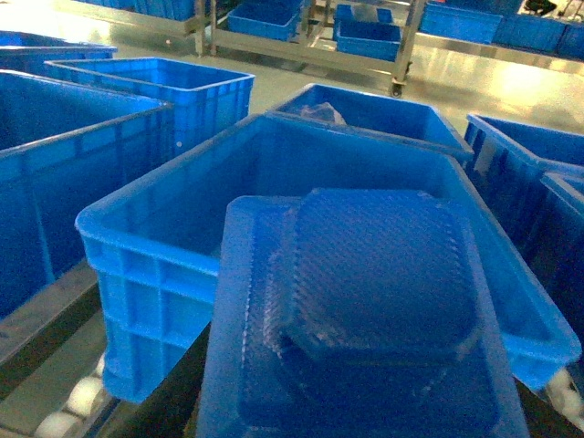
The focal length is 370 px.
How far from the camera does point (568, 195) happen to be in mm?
474

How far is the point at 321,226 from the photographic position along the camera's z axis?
64mm

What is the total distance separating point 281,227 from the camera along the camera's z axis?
64 millimetres

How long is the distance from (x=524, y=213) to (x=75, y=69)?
869 mm

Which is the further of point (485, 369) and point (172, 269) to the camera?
point (172, 269)

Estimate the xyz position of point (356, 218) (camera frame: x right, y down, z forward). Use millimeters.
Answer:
(10, -1, 66)

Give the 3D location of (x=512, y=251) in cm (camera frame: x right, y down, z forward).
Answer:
(18.1, 2.2, 30.9)

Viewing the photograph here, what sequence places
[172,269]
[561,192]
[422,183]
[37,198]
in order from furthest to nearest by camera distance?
1. [422,183]
2. [561,192]
3. [37,198]
4. [172,269]

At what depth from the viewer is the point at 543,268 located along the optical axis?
52.0 cm

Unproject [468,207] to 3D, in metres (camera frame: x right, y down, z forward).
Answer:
(0.192, -0.021, 0.417)

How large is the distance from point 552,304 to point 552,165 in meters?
0.414

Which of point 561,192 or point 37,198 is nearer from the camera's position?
point 37,198

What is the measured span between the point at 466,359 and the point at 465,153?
58.9 cm

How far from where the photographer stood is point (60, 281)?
0.391 m

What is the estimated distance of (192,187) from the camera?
39.3 cm

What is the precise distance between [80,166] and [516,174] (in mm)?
669

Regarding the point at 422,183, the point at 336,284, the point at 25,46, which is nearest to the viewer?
the point at 336,284

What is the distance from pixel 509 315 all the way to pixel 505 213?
0.454 meters

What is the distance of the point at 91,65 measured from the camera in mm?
834

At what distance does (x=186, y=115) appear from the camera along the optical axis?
0.710 metres

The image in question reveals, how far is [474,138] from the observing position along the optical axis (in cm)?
89.1

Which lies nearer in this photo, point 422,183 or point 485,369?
point 485,369

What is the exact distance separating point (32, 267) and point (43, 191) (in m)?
0.080
